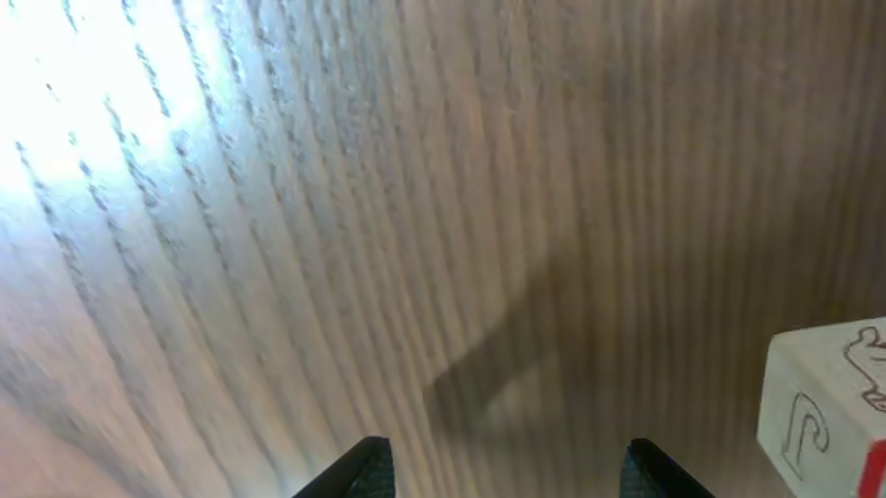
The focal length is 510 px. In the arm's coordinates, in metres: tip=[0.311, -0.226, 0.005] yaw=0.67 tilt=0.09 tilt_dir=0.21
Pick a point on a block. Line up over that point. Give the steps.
Block: pixel (880, 426)
Spot straight below the gripper: (491, 408)
Gap right in the picture ≈ 0.058 m
Gap up in the picture ≈ 0.019 m, after correcting for the viewing angle (in raw pixels, the point is below the landing spot)
Picture right, in the arm's axes = (cos(yaw), sin(yaw)) = (cos(0.67), sin(0.67)) = (0.784, 0.621)
Picture up, in the arm's axes = (-sin(yaw), cos(yaw)) = (-0.621, 0.784)
Move = gap right · picture right + gap up · picture up = 0.058 · (0.784, 0.621) + 0.019 · (-0.621, 0.784) = (0.034, 0.051) m
Target = tip + move = (0.311, -0.226) + (0.034, 0.051) = (0.345, -0.175) m
Distance to move = √(0.034² + 0.051²) = 0.061 m
Lined up to begin with (within 0.02 m)? 0.061 ≥ 0.02, so no
